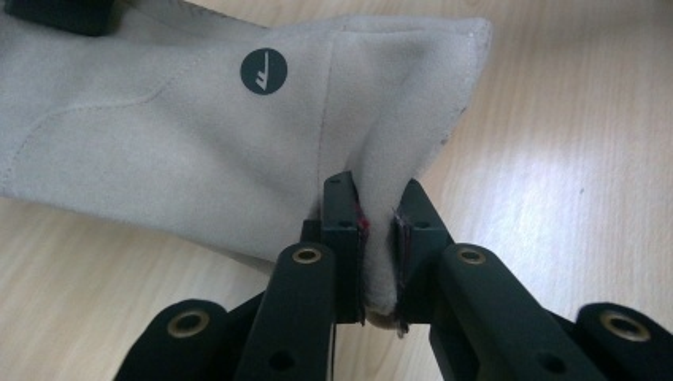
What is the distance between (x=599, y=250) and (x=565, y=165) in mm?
45

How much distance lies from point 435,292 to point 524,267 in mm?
117

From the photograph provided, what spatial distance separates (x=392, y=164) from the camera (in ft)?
0.32

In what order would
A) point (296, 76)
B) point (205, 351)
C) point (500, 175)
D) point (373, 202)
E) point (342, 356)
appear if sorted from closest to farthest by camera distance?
1. point (205, 351)
2. point (373, 202)
3. point (296, 76)
4. point (342, 356)
5. point (500, 175)

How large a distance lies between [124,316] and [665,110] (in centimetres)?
31.1

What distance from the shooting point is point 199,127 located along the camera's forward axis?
0.374 feet

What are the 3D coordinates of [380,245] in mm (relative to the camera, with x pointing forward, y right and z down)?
(87, 11, 14)

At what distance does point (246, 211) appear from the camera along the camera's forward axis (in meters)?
0.10

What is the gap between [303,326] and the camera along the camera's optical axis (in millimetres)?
52

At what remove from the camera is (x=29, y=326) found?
0.19 metres

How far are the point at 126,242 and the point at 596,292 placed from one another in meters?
0.24

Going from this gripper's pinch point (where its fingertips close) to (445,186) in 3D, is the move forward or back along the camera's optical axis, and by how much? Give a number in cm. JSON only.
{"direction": "forward", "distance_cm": 7.3}

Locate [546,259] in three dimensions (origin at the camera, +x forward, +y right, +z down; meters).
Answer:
(0.166, 0.103, 0.034)

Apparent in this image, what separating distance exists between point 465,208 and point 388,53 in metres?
0.10

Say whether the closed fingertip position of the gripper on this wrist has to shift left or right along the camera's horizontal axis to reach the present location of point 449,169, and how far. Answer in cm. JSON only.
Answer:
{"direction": "right", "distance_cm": 5.2}

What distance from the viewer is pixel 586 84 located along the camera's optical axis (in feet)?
0.64

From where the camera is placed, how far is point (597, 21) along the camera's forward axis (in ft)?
0.69

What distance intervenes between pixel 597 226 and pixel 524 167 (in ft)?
0.14

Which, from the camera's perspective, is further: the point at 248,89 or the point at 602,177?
the point at 602,177

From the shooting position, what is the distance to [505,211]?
17.6 cm

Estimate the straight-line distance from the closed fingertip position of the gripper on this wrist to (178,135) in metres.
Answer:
0.07

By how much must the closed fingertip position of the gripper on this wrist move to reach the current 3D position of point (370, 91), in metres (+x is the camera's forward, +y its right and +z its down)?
(0.000, 0.001, -0.039)

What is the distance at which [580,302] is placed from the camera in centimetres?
15.8

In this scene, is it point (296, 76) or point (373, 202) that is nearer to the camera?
point (373, 202)

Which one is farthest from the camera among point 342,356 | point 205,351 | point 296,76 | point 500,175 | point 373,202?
point 500,175

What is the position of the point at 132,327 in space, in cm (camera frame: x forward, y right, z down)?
(17.9, -10.6, 7.2)

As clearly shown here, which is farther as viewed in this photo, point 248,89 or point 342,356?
point 342,356
